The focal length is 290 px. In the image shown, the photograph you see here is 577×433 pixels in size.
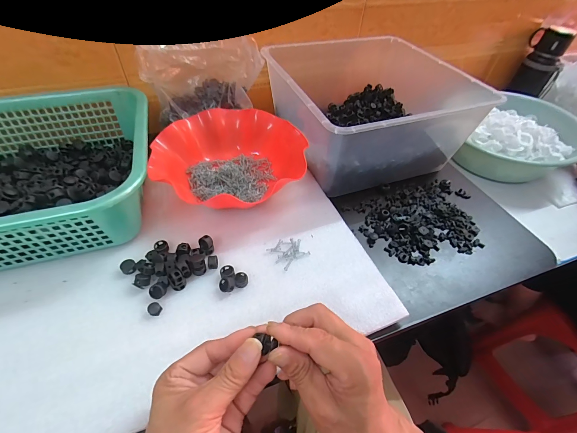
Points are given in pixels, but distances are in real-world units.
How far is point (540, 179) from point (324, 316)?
745mm

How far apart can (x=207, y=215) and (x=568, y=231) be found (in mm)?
741

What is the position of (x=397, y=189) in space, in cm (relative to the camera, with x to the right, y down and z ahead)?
(18.4, -4.5, 48.7)

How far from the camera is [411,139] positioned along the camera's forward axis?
16.79 inches

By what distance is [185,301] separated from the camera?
0.33 m

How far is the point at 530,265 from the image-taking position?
0.40m

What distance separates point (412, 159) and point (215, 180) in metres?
0.32

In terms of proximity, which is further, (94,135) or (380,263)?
(94,135)

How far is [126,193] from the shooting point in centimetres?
31.0

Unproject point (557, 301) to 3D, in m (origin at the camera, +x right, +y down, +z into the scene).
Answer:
(0.679, 0.214, 0.727)

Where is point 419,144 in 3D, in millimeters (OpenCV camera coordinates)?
(204, -111, 447)

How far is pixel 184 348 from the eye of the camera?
302 millimetres

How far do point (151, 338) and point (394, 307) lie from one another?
0.27 meters

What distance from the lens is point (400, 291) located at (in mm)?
365

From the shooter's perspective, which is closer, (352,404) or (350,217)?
(352,404)

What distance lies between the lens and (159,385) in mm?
227

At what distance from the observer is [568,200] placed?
25.27 inches

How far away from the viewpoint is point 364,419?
21.2cm

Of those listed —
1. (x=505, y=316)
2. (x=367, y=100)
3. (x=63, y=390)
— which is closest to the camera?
(x=63, y=390)

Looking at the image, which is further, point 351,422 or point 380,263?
point 380,263

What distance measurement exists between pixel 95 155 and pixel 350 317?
0.47m

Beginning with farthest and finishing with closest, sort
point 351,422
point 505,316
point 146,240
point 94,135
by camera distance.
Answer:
point 505,316
point 94,135
point 146,240
point 351,422

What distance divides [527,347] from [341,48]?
126.5cm
